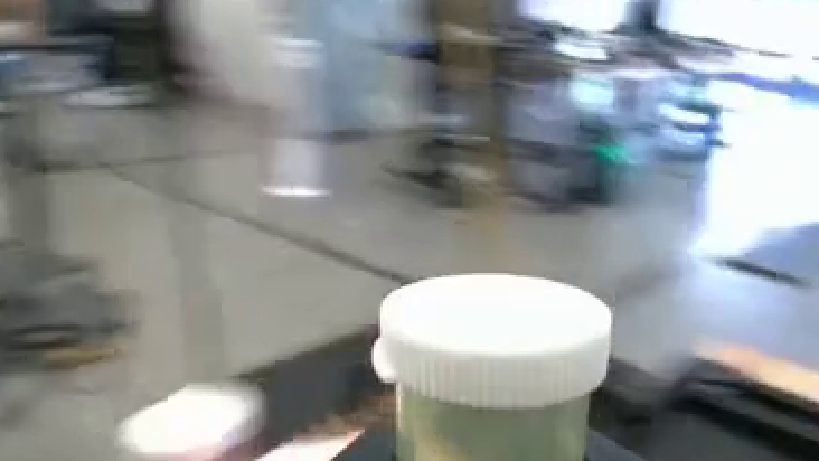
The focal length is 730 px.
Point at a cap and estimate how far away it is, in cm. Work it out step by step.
Position in the image: (493, 343)
Edge pixels: (381, 329), (610, 352)
Span in the image = √((610 − 381)² + (352 − 329)²) = 230 px
True span ≈ 2.6 cm
Distance from the camera = focal length × true span / span in the image = 730 × 2.6 / 230 = 8.3 cm
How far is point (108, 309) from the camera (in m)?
2.73
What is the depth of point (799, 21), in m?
4.27
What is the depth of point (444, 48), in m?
4.28
